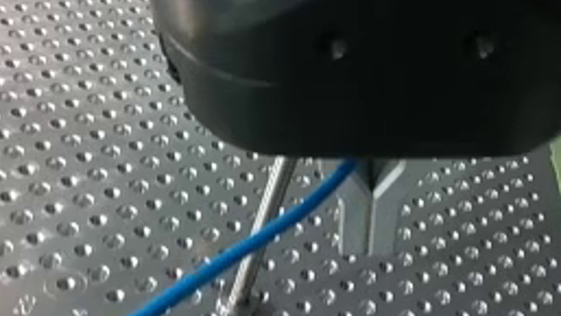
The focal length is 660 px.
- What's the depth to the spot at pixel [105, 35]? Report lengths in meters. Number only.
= 0.430
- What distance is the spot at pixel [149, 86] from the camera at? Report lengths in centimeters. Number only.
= 40.0
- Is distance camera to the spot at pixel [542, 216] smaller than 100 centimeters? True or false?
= true
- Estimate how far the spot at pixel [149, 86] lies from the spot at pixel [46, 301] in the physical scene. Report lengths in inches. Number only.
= 6.6
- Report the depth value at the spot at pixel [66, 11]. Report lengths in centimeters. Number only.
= 44.0
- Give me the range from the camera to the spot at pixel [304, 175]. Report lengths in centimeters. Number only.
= 37.2
